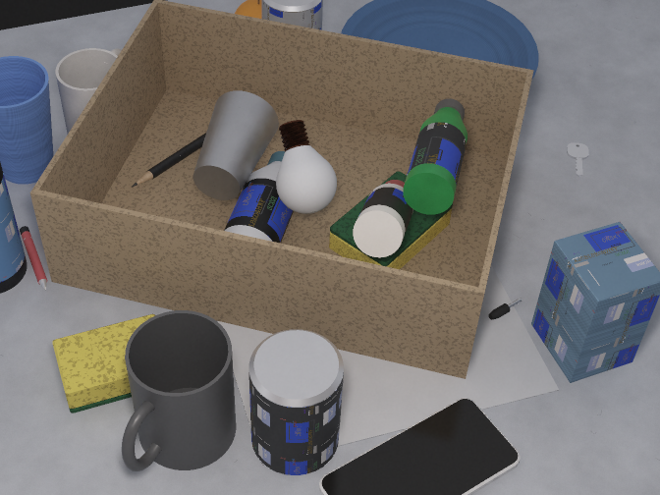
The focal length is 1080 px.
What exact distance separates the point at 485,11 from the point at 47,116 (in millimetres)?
550

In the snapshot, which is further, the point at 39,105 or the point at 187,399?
the point at 39,105

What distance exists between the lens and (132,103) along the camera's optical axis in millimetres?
1121

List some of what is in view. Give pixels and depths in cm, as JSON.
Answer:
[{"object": "cup", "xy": [234, 143], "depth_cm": 104.5}, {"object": "box", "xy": [596, 301], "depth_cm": 88.9}, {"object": "bulb", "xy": [303, 172], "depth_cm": 100.3}, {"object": "pen", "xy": [172, 160], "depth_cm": 112.9}]

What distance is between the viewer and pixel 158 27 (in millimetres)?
1149

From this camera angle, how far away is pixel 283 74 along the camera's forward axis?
1158 mm

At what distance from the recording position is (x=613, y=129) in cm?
120.6

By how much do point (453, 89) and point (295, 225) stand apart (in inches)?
8.49

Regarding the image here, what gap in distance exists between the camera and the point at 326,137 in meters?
1.174

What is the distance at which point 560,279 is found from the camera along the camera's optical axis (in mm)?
938

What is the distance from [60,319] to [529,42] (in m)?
0.632

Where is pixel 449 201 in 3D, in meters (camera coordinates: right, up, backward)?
(0.108, 0.041, -0.985)

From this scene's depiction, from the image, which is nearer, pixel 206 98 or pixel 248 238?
pixel 248 238

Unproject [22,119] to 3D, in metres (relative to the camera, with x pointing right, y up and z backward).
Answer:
(-0.297, 0.124, -1.044)

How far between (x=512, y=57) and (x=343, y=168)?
272 millimetres

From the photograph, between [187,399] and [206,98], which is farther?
[206,98]

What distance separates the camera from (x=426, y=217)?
1.056m

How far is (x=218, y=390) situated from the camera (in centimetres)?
84.0
